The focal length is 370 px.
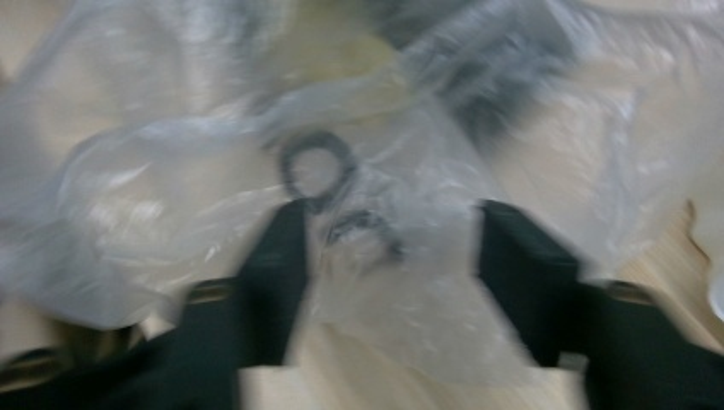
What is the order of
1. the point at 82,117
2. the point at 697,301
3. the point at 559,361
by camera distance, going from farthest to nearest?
the point at 82,117, the point at 697,301, the point at 559,361

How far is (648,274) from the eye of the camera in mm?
166

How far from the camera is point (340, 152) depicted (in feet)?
0.596

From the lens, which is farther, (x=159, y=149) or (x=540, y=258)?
(x=159, y=149)

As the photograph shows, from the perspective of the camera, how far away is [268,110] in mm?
190

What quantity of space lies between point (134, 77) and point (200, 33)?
0.140 feet

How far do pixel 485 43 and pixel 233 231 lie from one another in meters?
0.160

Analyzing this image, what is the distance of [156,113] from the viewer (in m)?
0.194

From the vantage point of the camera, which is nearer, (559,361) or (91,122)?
(559,361)

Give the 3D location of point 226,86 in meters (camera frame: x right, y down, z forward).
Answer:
(-0.072, -0.063, 0.196)

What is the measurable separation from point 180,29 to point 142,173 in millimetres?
82

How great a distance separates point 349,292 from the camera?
0.166 metres

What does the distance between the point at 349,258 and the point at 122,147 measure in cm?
12.7

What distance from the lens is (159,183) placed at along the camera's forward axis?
0.600 ft

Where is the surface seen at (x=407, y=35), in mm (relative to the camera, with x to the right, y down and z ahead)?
(24, -89, 194)

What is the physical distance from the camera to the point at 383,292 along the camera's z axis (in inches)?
6.52

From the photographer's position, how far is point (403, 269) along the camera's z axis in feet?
0.554
